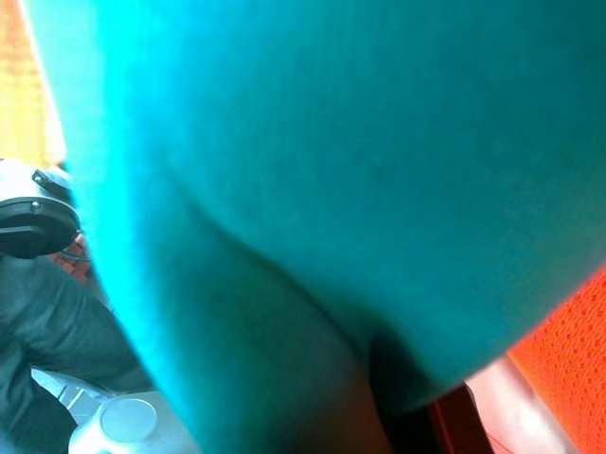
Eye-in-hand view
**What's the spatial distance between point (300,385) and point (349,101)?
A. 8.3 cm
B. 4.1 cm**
B.

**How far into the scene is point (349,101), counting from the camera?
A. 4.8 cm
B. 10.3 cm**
A.

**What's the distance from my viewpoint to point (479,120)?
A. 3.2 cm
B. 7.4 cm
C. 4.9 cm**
C.

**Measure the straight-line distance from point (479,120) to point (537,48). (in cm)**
1.0 cm

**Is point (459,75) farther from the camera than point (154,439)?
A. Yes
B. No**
B.

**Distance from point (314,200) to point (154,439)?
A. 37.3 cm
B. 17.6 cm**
A.

